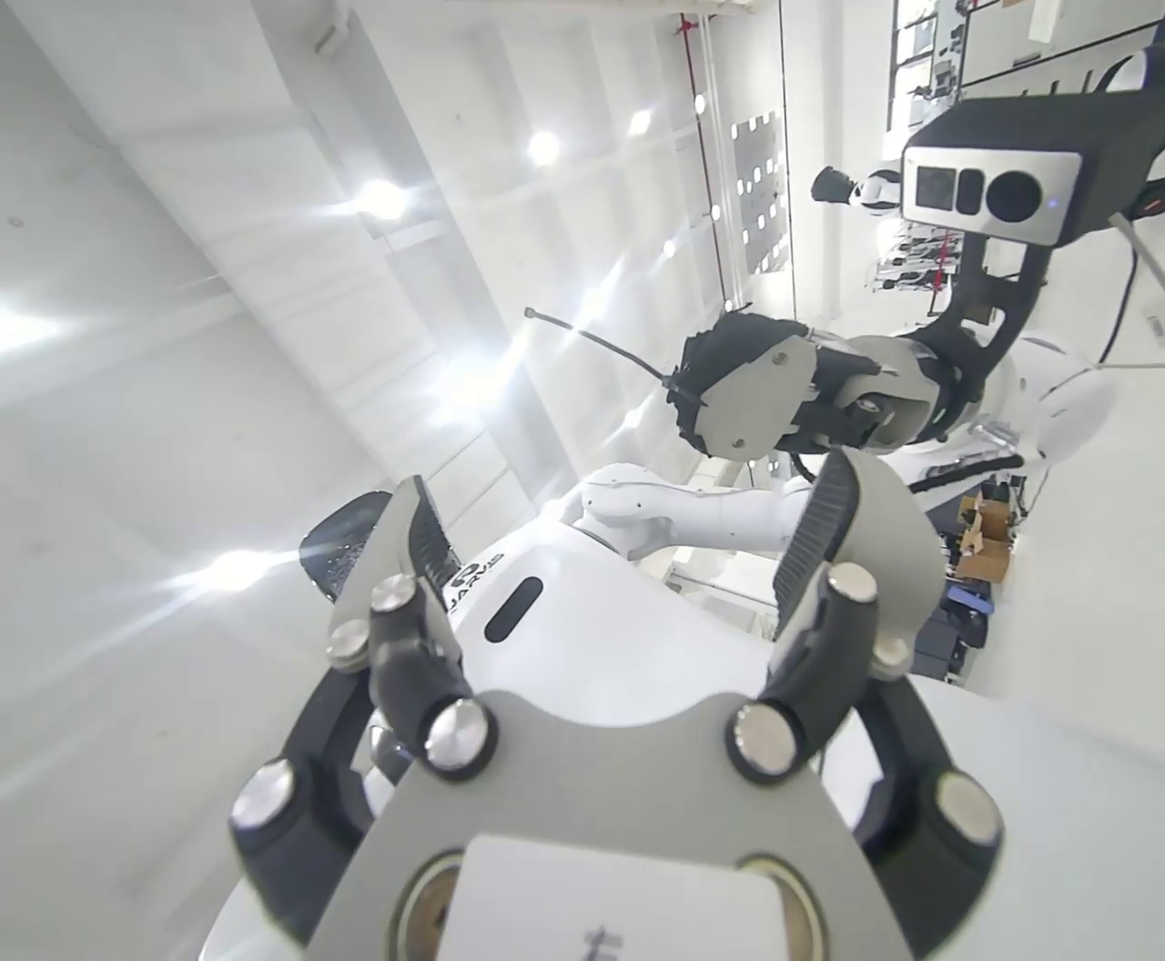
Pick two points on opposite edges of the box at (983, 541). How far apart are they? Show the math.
Physical span ≈ 73.6 cm
Endpoints: (981, 579), (987, 501)
Span in the image = sqrt((987 - 981)^2 + (579 - 501)^2) = 78 px
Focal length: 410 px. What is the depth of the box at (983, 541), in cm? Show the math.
Distance = focal length * physical span / span in the image = 410 * 73.6 / 78 = 386.9 cm
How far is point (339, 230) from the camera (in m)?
3.841
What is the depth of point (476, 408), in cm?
514.1
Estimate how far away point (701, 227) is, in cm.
653.0
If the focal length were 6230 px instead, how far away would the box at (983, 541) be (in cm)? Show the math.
Distance = focal length * physical span / span in the image = 6230 * 73.6 / 78 = 5878.6 cm
